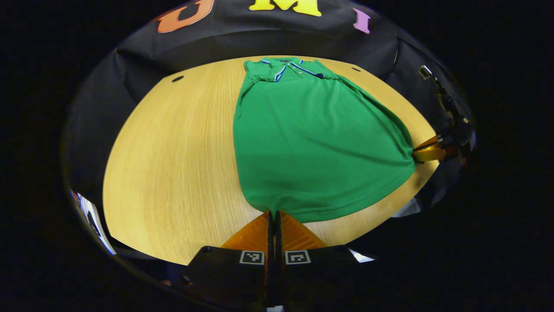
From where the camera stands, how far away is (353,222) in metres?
0.130

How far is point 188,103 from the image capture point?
0.245m

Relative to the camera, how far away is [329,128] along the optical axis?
20.1 centimetres

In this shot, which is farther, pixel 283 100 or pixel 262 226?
pixel 283 100

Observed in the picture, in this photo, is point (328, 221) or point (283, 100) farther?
point (283, 100)

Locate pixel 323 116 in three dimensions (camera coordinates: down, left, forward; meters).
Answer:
(-0.082, -0.083, 0.217)

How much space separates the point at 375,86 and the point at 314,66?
25.4cm

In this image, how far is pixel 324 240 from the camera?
119 mm

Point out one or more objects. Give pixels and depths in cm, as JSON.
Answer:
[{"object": "green polo shirt", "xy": [311, 139], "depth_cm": 18.9}, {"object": "round wooden table", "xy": [173, 151], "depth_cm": 17.6}]

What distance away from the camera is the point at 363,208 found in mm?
138

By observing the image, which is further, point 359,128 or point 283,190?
point 359,128

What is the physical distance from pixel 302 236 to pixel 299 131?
0.515 feet

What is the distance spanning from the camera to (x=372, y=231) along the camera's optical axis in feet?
0.393

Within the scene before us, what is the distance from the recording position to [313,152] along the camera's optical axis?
17.7 centimetres

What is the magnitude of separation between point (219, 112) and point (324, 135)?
18.4 centimetres

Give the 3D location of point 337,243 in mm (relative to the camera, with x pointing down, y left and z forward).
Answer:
(108, -70, 116)

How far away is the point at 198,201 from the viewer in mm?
140

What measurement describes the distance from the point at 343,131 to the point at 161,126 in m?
0.348
